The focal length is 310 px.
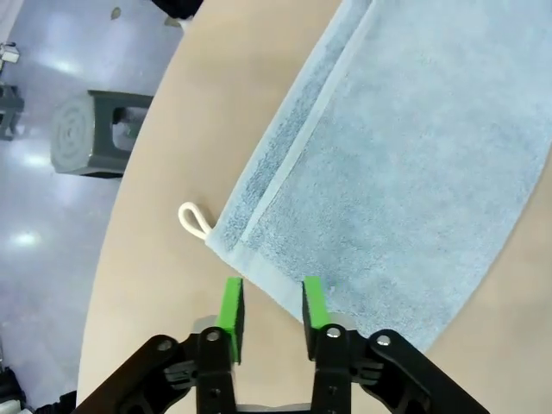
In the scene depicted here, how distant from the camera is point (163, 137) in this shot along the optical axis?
237 millimetres

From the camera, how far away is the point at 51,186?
149.4 centimetres

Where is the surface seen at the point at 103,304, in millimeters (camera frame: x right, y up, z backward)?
(-176, -95, -277)

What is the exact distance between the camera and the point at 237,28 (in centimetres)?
21.1

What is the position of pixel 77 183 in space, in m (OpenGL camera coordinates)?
(-1.041, 0.151, -1.416)

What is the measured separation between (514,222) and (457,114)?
0.084 meters

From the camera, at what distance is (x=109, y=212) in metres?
1.364

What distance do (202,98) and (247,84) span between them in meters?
0.037

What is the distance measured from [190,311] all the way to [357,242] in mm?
146

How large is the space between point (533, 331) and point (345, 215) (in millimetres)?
180

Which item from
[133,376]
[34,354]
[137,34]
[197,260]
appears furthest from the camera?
[34,354]

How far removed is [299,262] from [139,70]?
1.458m

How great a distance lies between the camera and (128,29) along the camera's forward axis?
1304mm

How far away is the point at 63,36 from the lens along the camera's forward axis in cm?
146.1

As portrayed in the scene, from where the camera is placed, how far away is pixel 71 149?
2.902 ft

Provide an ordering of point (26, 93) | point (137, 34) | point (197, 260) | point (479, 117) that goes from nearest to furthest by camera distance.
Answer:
point (479, 117), point (197, 260), point (137, 34), point (26, 93)

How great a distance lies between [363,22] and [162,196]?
0.662ft

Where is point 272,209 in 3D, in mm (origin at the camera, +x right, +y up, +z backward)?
(-1, 2, -216)

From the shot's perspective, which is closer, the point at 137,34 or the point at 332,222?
the point at 332,222

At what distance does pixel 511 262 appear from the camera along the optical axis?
17.2 cm

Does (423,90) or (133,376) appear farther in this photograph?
(423,90)

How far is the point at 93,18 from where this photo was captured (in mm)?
1375
